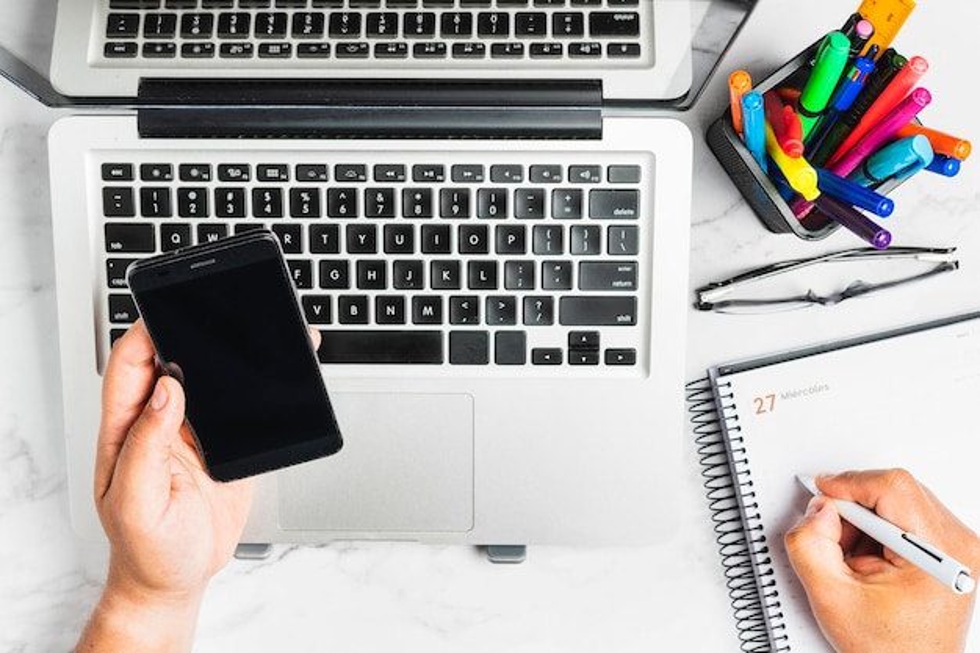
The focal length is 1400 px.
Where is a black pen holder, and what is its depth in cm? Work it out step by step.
Position in the image: (755, 174)
Endpoints: (758, 83), (780, 232)
Apparent span = sqrt((780 - 758)**2 + (232 - 83)**2) = 151 px
Real span ~ 7.9 cm
Distance from the camera = focal length * real span / apparent span = 1400 * 7.9 / 151 = 73.2 cm
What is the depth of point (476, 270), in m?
0.729
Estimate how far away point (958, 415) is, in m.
0.785
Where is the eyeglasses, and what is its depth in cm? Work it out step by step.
Position in the image: (814, 298)
Endpoints: (695, 304), (952, 257)
Apparent span = sqrt((952 - 695)**2 + (304 - 257)**2) = 261 px
Real span ~ 14.4 cm
Distance from the camera = focal length * real span / apparent span = 1400 * 14.4 / 261 = 77.2 cm
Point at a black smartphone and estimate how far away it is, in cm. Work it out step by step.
Position in the image: (237, 353)
Endpoints: (190, 249), (287, 465)
Apparent span = sqrt((287 - 190)**2 + (465 - 249)**2) = 237 px
Real span ~ 11.7 cm
Distance from the camera = focal length * real span / apparent span = 1400 * 11.7 / 237 = 69.1 cm
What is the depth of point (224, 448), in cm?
70.5
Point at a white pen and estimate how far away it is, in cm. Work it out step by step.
Position in the image: (900, 542)
Endpoints: (797, 476), (976, 586)
Apparent span = sqrt((976 - 797)**2 + (586 - 476)**2) = 210 px
Real span ~ 10.9 cm
Distance from the camera = focal length * real span / apparent span = 1400 * 10.9 / 210 = 72.7 cm
